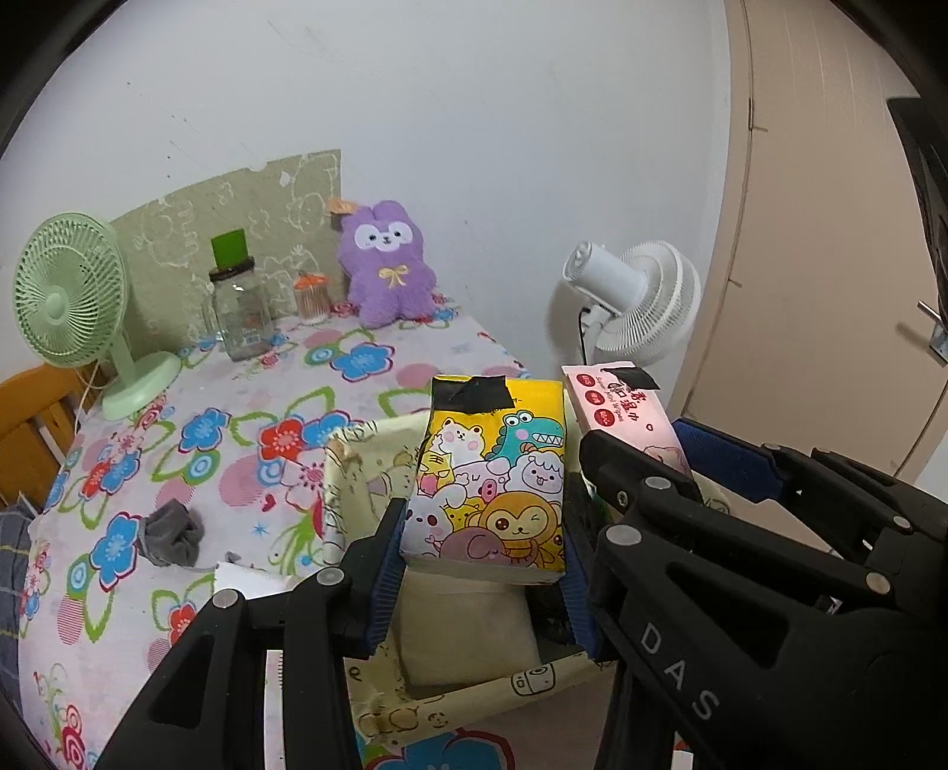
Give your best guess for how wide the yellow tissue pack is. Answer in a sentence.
That'd be about 4.6cm.

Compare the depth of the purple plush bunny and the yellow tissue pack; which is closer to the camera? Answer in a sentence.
Pretty sure it's the yellow tissue pack.

